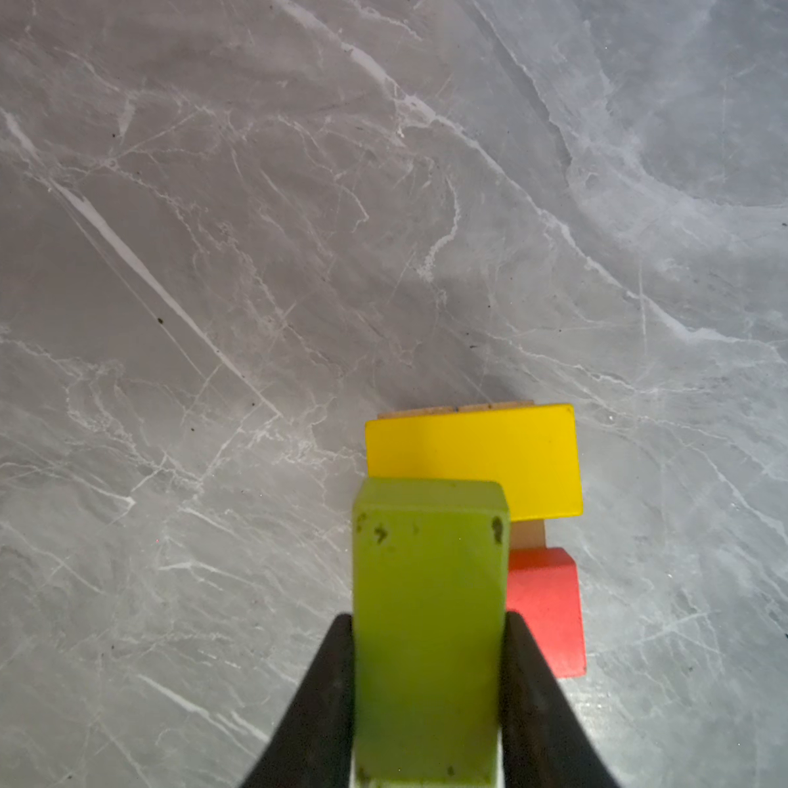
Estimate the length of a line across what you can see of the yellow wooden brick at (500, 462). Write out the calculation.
Physical size: about 5.9 cm
Edge pixels: (368, 473), (577, 457)
Size in the image = sqrt((577 - 368)^2 + (473 - 457)^2) = 210 px
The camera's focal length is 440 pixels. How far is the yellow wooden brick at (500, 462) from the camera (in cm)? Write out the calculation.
Depth = focal length * physical size / size in the image = 440 * 5.9 / 210 = 12.4 cm
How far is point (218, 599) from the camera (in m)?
0.183
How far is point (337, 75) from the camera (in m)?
0.192
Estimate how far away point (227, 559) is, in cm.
18.4
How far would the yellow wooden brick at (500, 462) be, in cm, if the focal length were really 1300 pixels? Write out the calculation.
Depth = focal length * physical size / size in the image = 1300 * 5.9 / 210 = 36.5 cm
